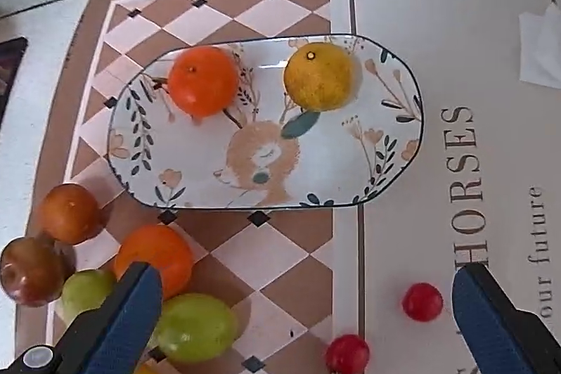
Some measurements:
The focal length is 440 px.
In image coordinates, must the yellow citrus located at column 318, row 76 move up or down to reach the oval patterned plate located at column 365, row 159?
down

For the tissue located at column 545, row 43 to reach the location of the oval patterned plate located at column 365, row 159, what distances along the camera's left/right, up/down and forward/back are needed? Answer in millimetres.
180 mm to the left, then 110 mm down, then 5 mm back

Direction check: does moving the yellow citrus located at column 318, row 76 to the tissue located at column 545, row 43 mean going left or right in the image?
right

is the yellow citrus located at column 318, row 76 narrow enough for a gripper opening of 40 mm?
no

